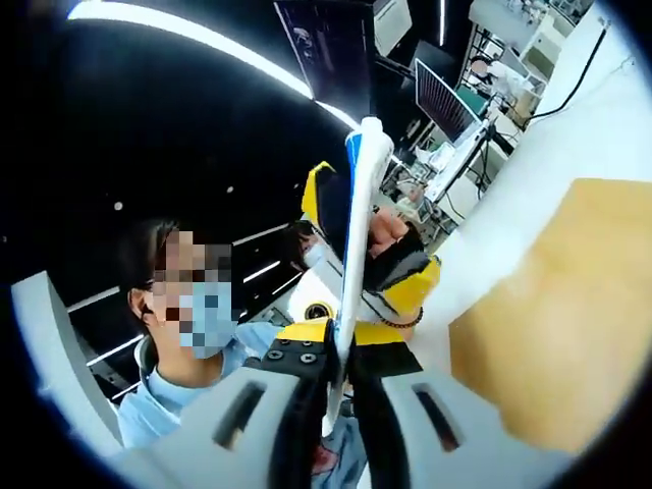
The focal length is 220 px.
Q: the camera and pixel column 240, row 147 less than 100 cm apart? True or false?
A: False
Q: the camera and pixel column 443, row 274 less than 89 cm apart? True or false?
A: True
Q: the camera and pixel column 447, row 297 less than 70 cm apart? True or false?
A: True
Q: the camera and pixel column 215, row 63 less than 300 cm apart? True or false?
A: True
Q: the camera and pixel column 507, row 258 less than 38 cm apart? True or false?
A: True
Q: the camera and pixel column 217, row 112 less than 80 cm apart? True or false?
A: False
